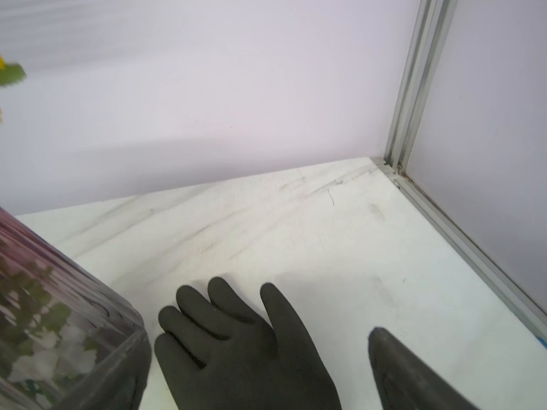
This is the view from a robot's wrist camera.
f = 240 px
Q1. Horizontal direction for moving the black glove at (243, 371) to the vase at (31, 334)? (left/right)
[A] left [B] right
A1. A

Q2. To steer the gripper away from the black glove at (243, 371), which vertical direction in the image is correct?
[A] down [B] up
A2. B

